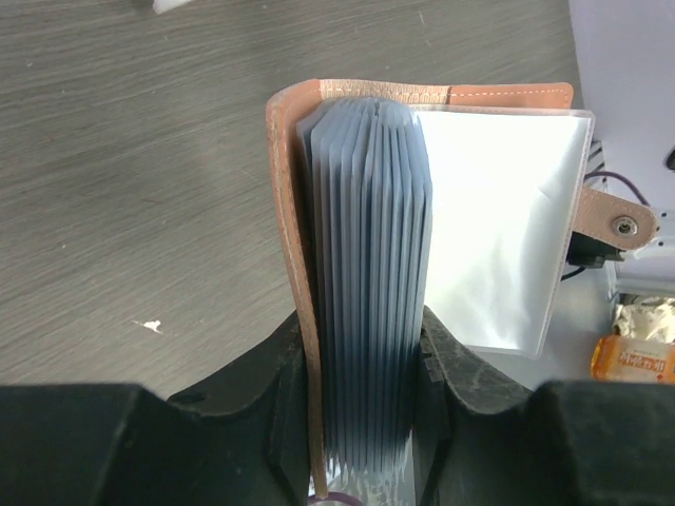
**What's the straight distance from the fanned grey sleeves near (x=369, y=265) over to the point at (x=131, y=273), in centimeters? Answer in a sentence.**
The distance separating the fanned grey sleeves near (x=369, y=265) and the point at (x=131, y=273) is roughly 29.4 cm.

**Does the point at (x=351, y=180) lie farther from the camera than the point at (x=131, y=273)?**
No

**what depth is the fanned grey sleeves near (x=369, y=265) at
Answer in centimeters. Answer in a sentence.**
The fanned grey sleeves near (x=369, y=265) appears at a camera distance of 9.5 cm.

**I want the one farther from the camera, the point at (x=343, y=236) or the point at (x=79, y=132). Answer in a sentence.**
Comparing the point at (x=343, y=236) with the point at (x=79, y=132), the object at greater depth is the point at (x=79, y=132).

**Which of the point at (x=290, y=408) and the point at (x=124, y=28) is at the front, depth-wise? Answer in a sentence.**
Between the point at (x=290, y=408) and the point at (x=124, y=28), the one more in the foreground is the point at (x=290, y=408).

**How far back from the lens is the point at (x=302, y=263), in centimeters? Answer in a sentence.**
From where the picture was taken, the point at (x=302, y=263) is about 9.8 cm away.

